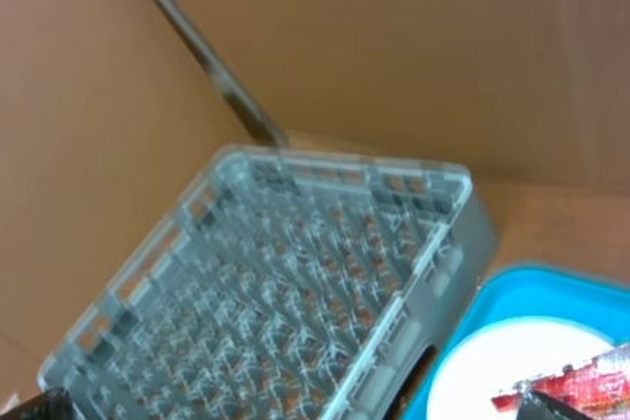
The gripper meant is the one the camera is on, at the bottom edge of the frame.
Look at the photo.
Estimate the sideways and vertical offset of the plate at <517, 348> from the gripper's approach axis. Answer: Right: 21.4 cm, down: 20.1 cm.
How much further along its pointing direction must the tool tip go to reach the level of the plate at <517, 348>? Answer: ~28.8 cm.
